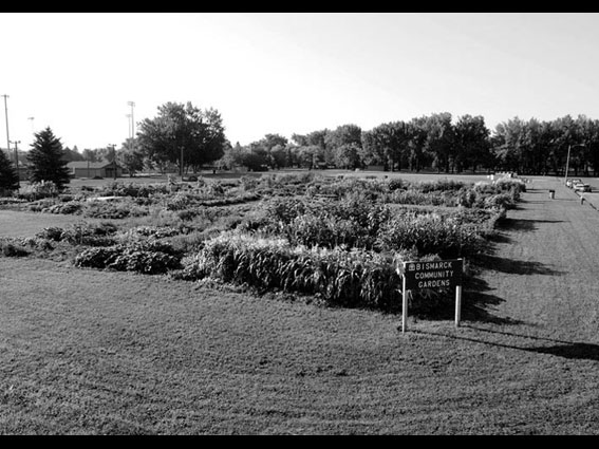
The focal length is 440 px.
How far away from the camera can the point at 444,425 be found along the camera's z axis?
475cm

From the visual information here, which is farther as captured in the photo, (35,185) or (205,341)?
(35,185)

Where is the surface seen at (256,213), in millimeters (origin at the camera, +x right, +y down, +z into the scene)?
(-1626, -395, 16590)

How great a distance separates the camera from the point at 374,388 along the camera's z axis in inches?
217

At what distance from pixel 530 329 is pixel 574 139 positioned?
86.9m

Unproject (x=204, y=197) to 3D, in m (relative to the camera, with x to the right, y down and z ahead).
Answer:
(-6.69, -1.93, 31.06)

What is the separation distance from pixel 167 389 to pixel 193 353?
3.40ft

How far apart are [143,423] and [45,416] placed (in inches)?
44.3

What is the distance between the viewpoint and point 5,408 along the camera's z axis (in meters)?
5.03

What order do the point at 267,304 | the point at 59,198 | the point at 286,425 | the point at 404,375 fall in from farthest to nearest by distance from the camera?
the point at 59,198
the point at 267,304
the point at 404,375
the point at 286,425

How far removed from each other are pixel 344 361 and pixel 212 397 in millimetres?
1928

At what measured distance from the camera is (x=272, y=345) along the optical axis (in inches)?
265

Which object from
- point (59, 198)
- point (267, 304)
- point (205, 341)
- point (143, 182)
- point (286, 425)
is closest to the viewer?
point (286, 425)

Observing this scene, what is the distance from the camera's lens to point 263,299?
8826 millimetres

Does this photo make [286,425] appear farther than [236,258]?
No

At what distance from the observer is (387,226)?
12.9 m

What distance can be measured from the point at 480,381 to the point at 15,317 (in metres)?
7.68

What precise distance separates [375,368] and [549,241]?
40.3 feet

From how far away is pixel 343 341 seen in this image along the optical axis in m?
6.90

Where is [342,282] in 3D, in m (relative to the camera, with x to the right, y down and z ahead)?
(0.84, 1.13, 8.58)

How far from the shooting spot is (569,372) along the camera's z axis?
19.5 feet

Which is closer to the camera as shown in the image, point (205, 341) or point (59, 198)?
point (205, 341)

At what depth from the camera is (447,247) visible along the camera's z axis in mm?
11963
